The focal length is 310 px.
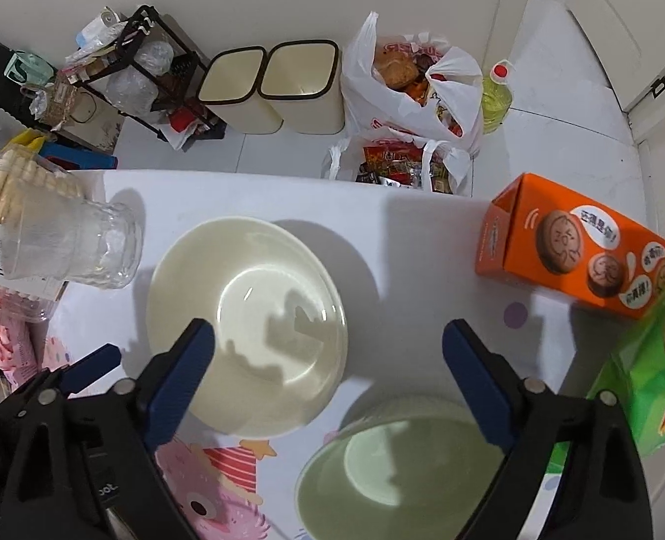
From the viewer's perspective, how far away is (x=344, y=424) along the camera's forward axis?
176mm

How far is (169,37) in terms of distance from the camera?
58.1 centimetres

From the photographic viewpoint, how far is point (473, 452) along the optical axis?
0.149m

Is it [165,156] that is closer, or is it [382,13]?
[382,13]

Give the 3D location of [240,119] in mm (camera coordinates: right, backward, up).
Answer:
(-286, -824, 458)

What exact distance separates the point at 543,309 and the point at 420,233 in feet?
0.302

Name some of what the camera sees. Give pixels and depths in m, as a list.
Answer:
- cream bowl (250,325): 0.192 m
- green bowl (389,473): 0.167 m
- orange box (577,255): 0.101 m

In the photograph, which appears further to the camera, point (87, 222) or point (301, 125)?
point (301, 125)

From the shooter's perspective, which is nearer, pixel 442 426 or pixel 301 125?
pixel 442 426

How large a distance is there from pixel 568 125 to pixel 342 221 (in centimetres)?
108.0

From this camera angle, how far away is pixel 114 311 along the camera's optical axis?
0.225m

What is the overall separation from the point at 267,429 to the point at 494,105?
86.9 cm

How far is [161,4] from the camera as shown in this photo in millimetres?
473

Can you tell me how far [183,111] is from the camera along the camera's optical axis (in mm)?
886

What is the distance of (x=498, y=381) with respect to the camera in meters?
0.073

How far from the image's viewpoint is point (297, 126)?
33.30 inches

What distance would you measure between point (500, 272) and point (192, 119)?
111.4 centimetres

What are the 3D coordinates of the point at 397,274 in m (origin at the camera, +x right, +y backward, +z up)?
(0.037, -0.173, -0.003)
